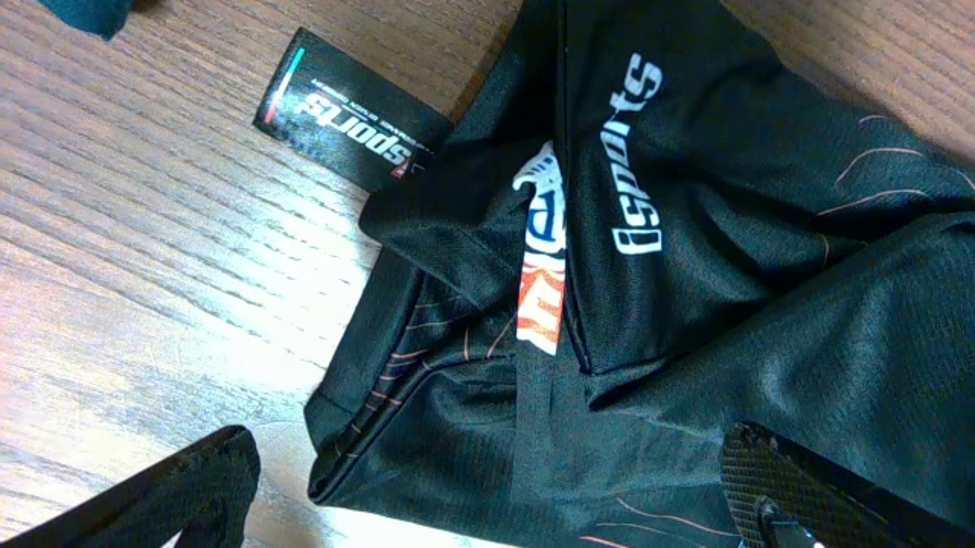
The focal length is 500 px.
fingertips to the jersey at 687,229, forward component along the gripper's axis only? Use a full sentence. To be level with the jersey at 687,229, the gripper must still advance 65 mm.
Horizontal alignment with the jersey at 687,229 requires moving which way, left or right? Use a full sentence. From the hand's current position, the jersey at 687,229 is to the right.
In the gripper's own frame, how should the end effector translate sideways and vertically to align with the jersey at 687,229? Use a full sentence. To line the gripper up with the jersey at 687,229 in its own frame, it should move 58 mm to the right and 21 mm up.
